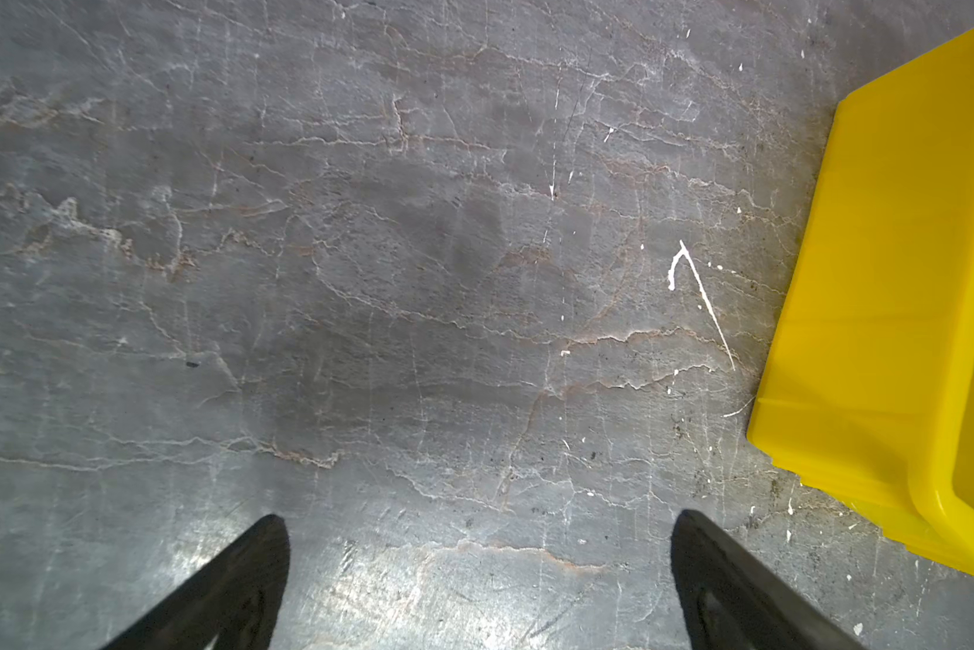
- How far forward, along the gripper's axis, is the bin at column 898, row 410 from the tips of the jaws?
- The bin at column 898, row 410: 0.058 m.
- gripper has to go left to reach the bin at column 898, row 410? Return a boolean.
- false
